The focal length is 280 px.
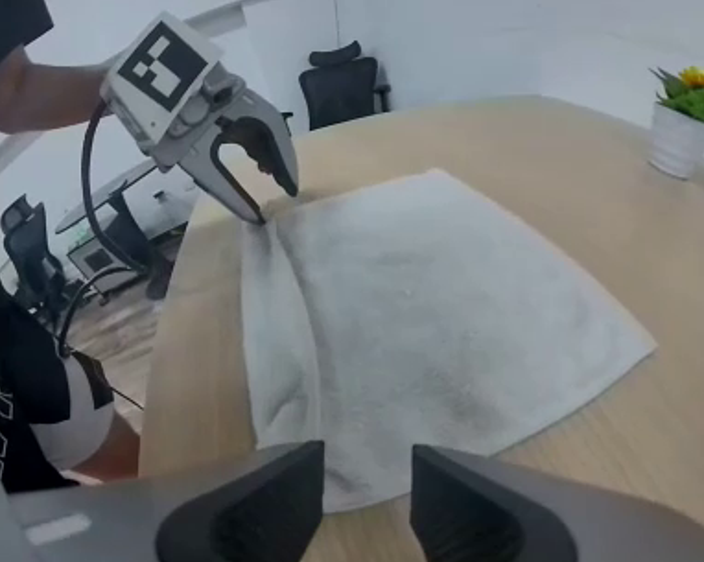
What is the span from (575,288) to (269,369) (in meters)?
0.227

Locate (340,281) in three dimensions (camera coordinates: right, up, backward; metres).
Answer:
(-0.010, 0.000, -0.222)

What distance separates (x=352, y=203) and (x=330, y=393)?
22.7 cm

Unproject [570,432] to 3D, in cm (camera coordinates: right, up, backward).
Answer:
(11.3, -7.7, -10.7)

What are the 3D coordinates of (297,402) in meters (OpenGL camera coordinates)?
(-0.033, -0.071, -0.153)

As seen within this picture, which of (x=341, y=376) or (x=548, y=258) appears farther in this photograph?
(x=548, y=258)

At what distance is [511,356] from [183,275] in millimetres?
323

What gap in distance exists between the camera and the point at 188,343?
21.1 cm

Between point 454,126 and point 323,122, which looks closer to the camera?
point 454,126

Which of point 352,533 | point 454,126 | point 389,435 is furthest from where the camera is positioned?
point 454,126

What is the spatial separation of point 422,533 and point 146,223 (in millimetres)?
2695

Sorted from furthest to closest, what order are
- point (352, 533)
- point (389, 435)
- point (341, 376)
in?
point (341, 376)
point (389, 435)
point (352, 533)

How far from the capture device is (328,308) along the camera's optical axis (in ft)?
0.665

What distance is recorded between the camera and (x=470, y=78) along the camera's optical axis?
98.6cm

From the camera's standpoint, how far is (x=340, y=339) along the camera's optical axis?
7.09 inches

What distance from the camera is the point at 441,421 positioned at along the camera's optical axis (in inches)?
5.09

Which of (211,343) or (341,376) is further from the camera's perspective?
(211,343)

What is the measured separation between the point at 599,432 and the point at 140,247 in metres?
2.241

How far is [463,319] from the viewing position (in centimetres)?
17.4

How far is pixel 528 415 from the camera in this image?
0.394 ft

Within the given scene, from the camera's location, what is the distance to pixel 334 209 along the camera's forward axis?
317 millimetres

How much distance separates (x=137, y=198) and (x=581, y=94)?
8.918 ft

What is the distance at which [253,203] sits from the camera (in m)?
0.273
